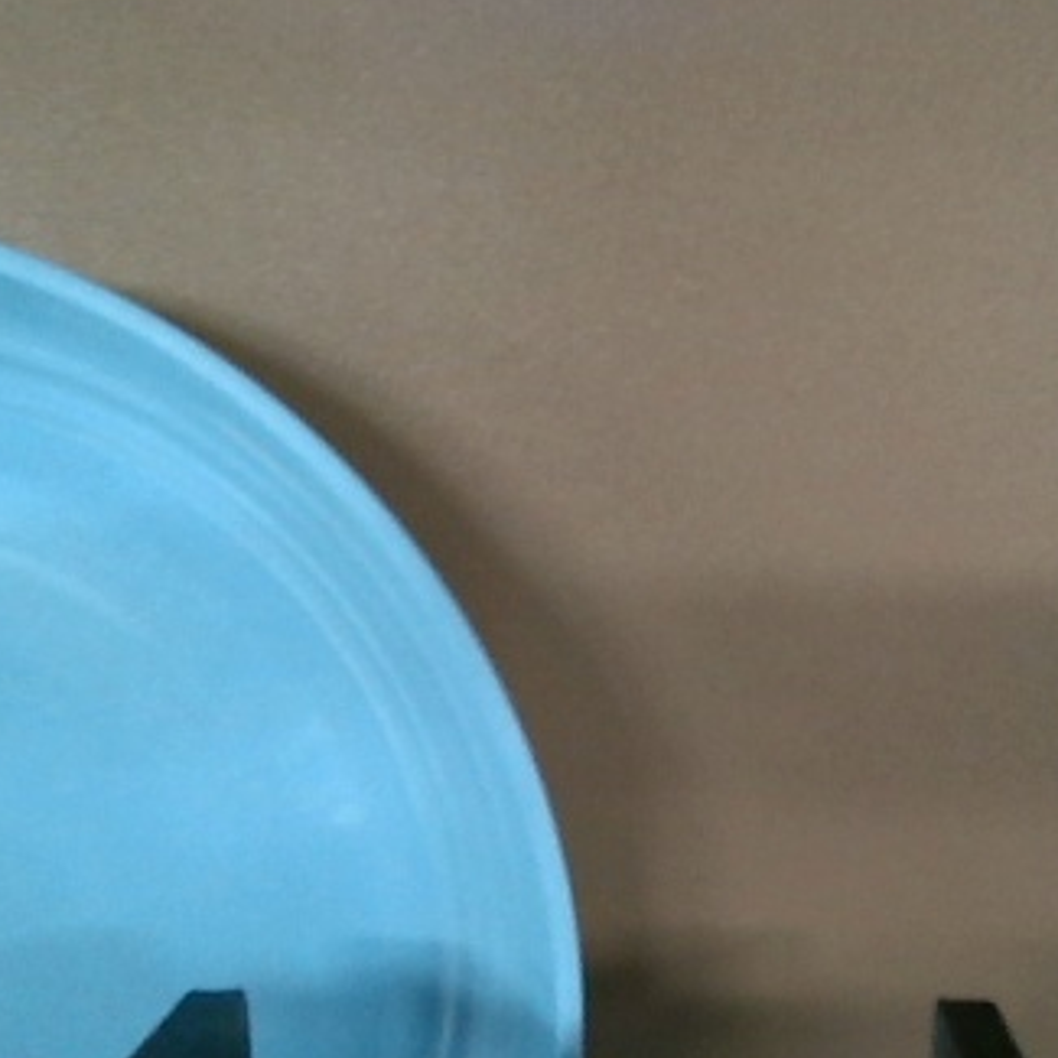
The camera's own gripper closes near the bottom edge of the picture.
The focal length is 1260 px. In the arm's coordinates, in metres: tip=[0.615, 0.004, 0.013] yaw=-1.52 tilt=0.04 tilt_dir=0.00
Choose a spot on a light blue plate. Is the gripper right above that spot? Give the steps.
Light blue plate: pixel (60, 701)
Spot straight below the gripper: (607, 992)
Offset right in the image ≈ -0.073 m
Offset up in the image ≈ 0.043 m
Image right, in the arm's axes = (cos(yaw), sin(yaw)) = (cos(-1.52), sin(-1.52)) = (0.051, -0.999)
Image up, in the arm's axes = (-sin(yaw), cos(yaw)) = (0.999, 0.051)
Move = offset right * image right + offset up * image up = -0.073 * (0.051, -0.999) + 0.043 * (0.999, 0.051) = (0.039, 0.075) m
Goal = tip + move = (0.615, 0.004) + (0.039, 0.075) = (0.654, 0.079) m
Distance to move = sqrt(0.039^2 + 0.075^2) = 0.085 m
Lined up (within 0.02 m)? 0.085 >= 0.02, so no
